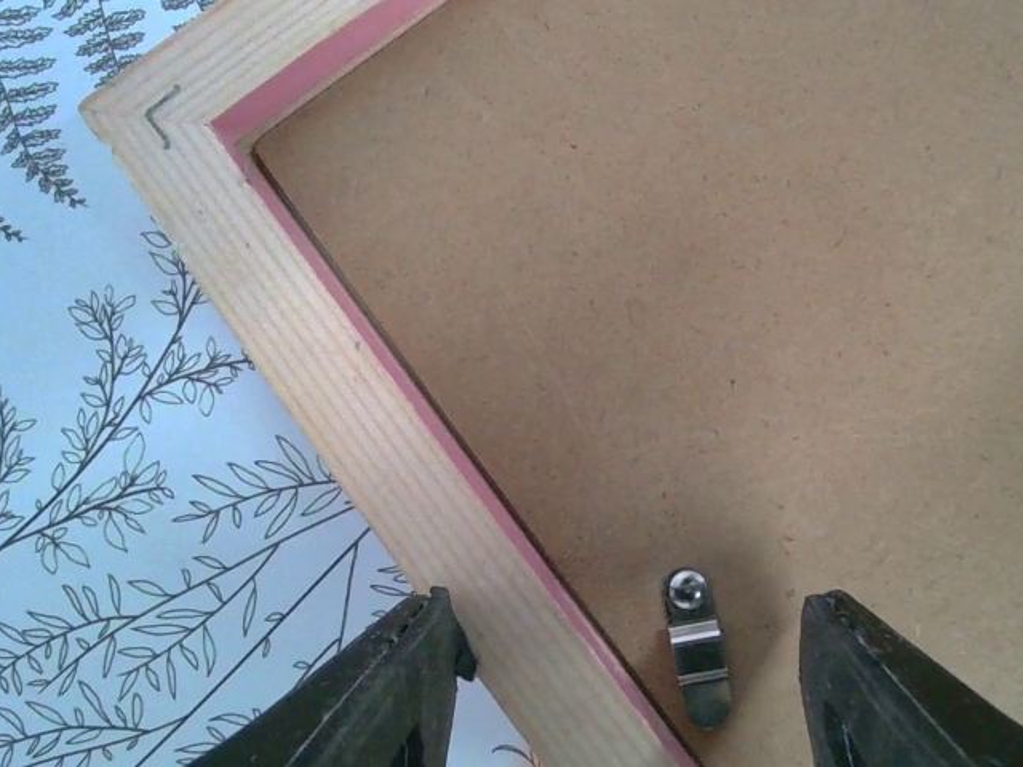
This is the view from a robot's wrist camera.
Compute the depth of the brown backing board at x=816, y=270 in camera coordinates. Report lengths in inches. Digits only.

4.6

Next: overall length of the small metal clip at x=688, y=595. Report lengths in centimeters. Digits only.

2.5

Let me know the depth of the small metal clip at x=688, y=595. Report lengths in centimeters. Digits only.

11.2

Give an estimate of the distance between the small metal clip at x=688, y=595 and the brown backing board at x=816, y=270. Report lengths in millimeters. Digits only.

58

